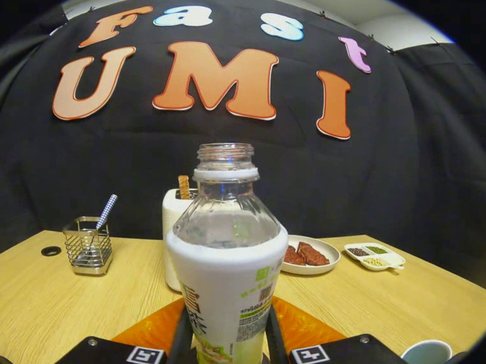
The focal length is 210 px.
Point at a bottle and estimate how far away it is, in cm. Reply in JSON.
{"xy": [228, 234], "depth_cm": 8.3}
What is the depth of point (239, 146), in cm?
8.9
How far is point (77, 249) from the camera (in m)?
0.281
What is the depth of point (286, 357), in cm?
6.9
